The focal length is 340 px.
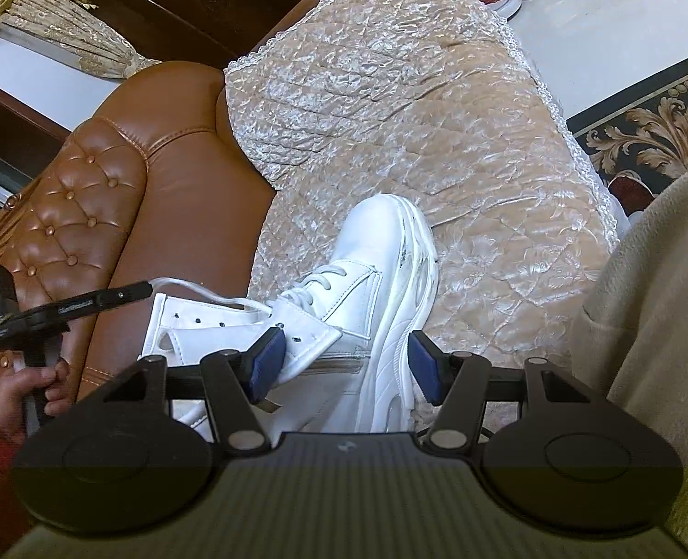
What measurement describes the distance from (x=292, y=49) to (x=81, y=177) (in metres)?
0.535

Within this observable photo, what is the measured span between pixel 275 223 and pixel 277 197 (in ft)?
0.329

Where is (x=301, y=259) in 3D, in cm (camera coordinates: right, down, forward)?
(-6.2, -2.9, 50.5)

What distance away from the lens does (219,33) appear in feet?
5.205

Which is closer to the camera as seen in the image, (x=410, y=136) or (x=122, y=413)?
(x=122, y=413)

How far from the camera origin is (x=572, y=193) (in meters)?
0.244

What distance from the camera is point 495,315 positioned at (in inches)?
9.87

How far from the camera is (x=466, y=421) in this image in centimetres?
6.3

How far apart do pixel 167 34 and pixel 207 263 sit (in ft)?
6.265

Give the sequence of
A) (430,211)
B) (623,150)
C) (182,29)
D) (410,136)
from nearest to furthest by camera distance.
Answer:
(430,211)
(410,136)
(623,150)
(182,29)

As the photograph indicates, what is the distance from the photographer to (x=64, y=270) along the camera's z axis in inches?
19.78

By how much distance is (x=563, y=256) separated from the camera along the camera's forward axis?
0.745 ft

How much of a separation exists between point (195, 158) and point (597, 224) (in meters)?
0.742

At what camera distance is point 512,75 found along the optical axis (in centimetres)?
35.9

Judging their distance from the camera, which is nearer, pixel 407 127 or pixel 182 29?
pixel 407 127

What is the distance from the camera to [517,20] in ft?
2.980

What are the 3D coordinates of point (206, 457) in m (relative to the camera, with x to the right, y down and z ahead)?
(-0.024, 0.031, 0.051)
